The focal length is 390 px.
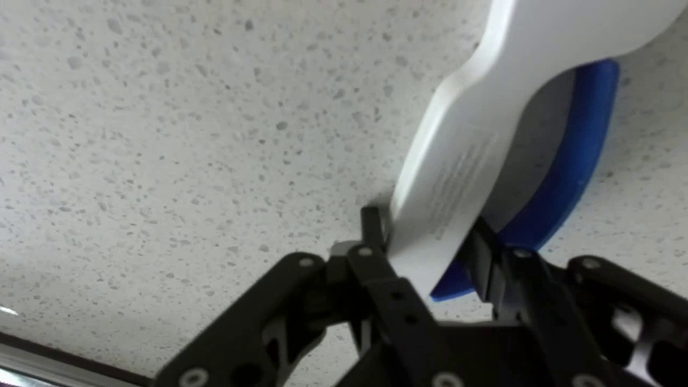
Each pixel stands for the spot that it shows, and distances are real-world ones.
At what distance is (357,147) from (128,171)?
0.092 meters

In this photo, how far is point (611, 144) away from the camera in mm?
150

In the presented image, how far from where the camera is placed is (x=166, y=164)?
0.156 metres

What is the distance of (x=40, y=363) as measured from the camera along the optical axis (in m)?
0.224

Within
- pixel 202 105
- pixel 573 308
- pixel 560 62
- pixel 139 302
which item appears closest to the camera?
pixel 573 308

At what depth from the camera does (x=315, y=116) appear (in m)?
0.143

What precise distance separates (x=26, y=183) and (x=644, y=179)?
251 mm

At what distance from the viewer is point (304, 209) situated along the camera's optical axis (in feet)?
0.552

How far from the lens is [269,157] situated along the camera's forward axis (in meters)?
0.154

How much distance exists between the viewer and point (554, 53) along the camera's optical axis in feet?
0.371

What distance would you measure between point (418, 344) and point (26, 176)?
0.553 feet

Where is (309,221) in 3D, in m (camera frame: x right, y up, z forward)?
(-0.016, -0.011, 0.172)

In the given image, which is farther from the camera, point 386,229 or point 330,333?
point 330,333

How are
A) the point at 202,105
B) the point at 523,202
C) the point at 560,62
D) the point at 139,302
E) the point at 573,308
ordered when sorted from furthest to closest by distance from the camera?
1. the point at 139,302
2. the point at 523,202
3. the point at 202,105
4. the point at 560,62
5. the point at 573,308

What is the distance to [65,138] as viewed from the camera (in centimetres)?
14.9

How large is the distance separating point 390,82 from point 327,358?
169mm

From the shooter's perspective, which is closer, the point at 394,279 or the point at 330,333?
the point at 394,279

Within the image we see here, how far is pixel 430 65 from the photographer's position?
0.133 metres

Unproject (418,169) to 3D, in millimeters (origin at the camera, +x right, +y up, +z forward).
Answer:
(25, 9, 137)

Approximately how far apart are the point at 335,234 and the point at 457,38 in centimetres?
9.3

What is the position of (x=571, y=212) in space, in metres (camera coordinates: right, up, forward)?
(0.088, -0.007, 0.155)

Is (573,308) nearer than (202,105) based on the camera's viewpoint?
Yes

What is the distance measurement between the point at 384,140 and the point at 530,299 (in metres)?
0.077
